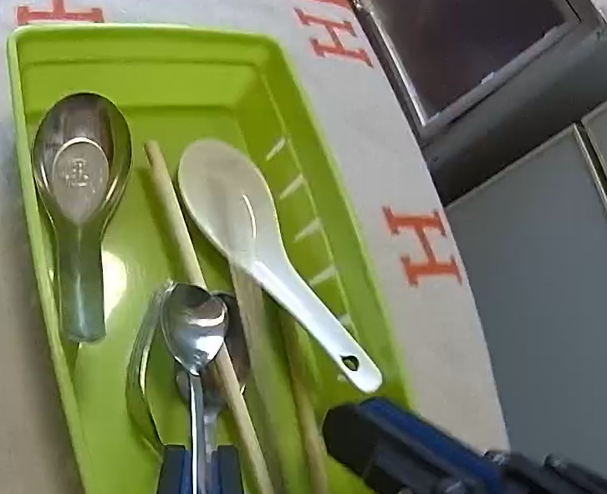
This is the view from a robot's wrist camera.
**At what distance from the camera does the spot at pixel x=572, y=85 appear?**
The spot at pixel x=572, y=85 has a depth from the camera of 0.571 meters.

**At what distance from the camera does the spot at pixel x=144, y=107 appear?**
The spot at pixel x=144, y=107 has a depth from the camera of 0.221 meters.

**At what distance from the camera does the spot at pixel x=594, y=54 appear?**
The spot at pixel x=594, y=54 has a depth from the camera of 0.517 meters.

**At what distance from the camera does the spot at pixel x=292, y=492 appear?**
The spot at pixel x=292, y=492 has a depth from the camera of 0.185 meters.

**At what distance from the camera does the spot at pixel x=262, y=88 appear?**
The spot at pixel x=262, y=88 has a depth from the camera of 0.230 meters.

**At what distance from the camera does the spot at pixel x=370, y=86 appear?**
The spot at pixel x=370, y=86 has a depth from the camera of 0.320 meters.

